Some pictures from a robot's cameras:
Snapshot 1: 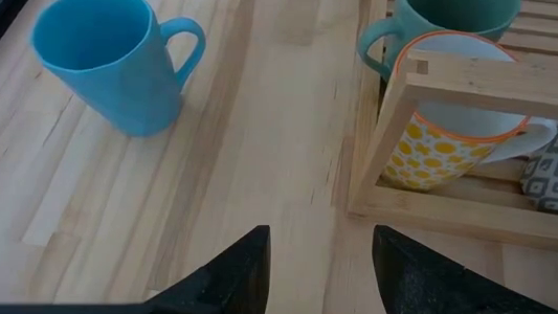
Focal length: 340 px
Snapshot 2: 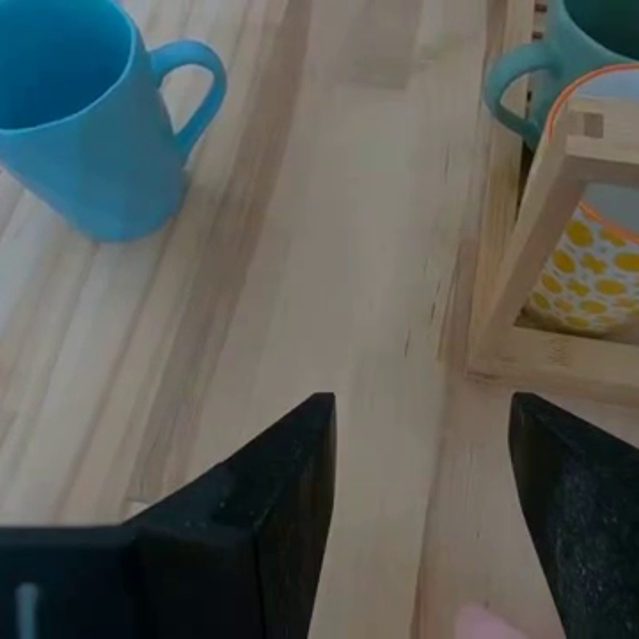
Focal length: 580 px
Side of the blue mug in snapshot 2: left.
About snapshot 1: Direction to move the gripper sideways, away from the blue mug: right.
